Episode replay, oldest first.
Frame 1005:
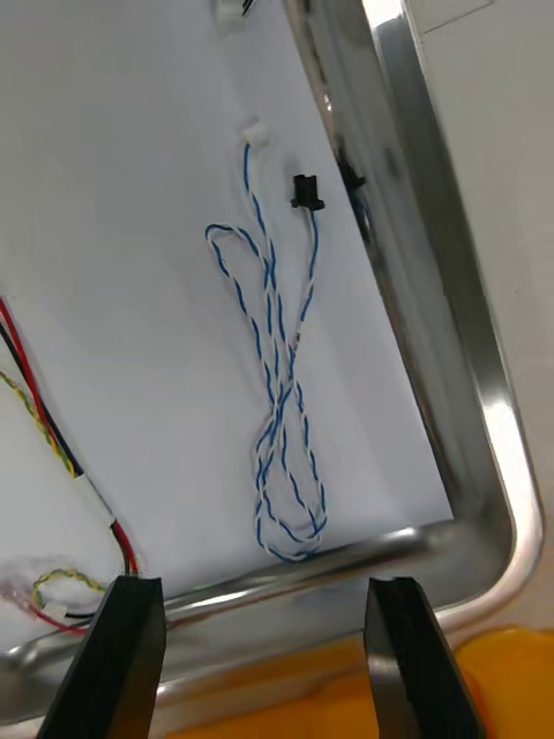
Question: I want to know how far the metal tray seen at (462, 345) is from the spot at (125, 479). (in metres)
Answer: 0.136 metres.

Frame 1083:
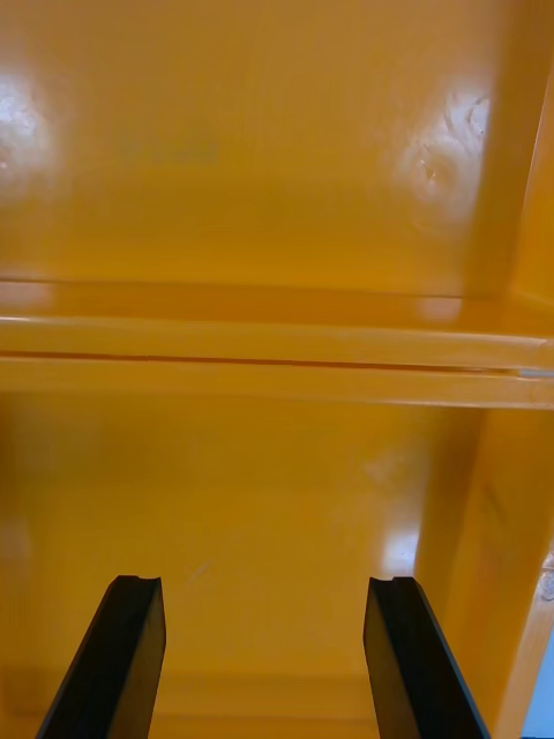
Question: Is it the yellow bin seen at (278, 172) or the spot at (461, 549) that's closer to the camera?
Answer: The yellow bin seen at (278, 172).

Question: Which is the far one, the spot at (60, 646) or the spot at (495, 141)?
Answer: The spot at (60, 646).

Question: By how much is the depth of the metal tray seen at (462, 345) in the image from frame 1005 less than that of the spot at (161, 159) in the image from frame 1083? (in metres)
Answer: 0.082 metres.

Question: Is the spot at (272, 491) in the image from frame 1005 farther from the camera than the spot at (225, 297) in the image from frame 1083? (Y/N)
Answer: N.

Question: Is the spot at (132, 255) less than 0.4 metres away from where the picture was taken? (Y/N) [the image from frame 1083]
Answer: Y.

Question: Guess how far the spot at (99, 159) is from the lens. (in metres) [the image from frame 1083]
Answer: 0.217 metres.

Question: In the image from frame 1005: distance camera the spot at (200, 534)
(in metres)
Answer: 0.190 metres.

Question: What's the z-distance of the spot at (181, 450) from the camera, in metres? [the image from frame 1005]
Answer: 0.181 metres.

